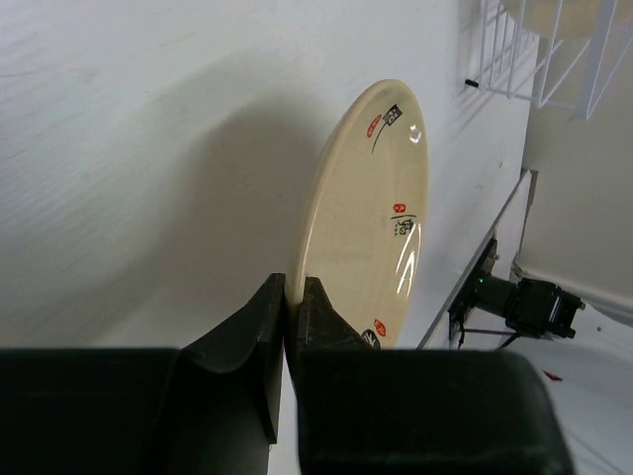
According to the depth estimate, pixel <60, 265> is 6 inches from the camera.
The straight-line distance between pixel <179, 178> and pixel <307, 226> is 3 inches.
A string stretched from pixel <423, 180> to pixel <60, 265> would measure 7 inches.
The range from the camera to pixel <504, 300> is 25 inches.
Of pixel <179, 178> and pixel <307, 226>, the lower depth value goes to pixel <307, 226>.
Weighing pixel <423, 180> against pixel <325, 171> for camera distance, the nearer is pixel <325, 171>.
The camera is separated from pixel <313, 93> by 9 inches.
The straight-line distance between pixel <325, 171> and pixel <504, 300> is 24 inches.
